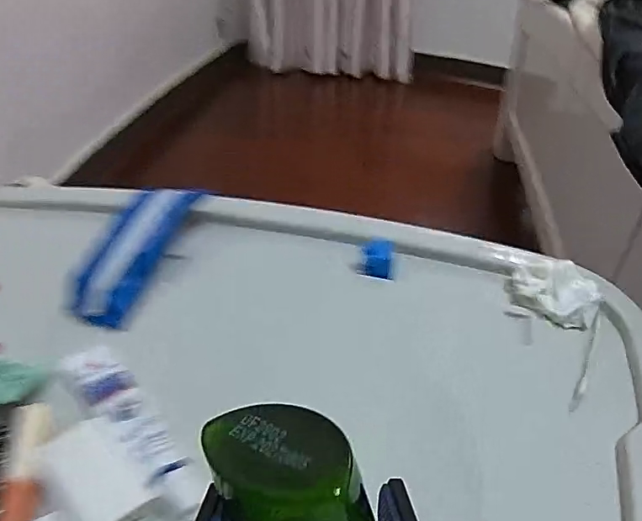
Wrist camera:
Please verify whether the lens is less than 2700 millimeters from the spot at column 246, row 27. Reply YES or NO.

YES.

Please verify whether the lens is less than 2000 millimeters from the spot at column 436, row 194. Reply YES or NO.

YES.

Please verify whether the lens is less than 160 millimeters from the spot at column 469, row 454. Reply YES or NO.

NO.

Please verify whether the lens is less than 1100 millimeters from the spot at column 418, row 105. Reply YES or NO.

NO.

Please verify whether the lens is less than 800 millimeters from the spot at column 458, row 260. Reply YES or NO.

YES.

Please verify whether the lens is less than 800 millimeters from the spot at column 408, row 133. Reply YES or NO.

NO.

